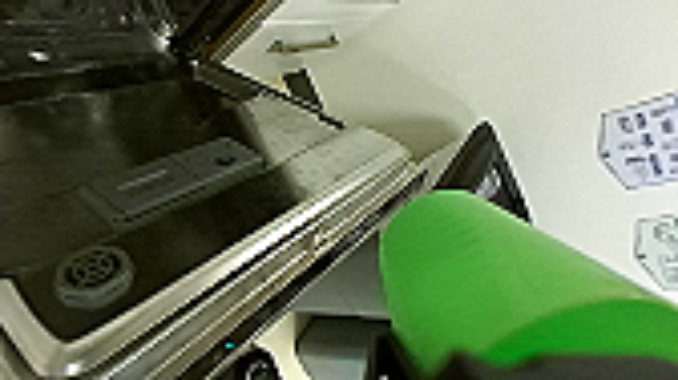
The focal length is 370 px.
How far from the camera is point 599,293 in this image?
0.415 feet

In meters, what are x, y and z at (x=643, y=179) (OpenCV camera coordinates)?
(0.719, -0.025, 0.863)

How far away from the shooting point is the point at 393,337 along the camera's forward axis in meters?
0.170

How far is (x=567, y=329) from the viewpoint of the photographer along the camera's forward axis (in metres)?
0.122

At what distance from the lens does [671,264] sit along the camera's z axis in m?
0.941

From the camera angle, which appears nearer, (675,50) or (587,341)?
(587,341)

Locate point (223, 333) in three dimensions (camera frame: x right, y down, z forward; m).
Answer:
(-0.090, 0.112, 0.287)

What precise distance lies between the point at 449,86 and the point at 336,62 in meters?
0.393

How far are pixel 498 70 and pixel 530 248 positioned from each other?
2.969 ft

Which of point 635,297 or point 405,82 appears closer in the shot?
point 635,297

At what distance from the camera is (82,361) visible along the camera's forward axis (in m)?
0.211

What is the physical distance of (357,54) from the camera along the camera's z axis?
115.2 cm

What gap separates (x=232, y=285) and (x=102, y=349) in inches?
3.55

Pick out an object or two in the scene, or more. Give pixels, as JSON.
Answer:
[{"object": "lowered door", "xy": [151, 204]}]

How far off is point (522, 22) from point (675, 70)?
323 millimetres

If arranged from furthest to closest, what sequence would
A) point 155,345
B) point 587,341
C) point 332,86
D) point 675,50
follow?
point 332,86 → point 675,50 → point 155,345 → point 587,341

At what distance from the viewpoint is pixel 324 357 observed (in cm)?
117.3

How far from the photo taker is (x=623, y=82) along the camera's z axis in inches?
32.04
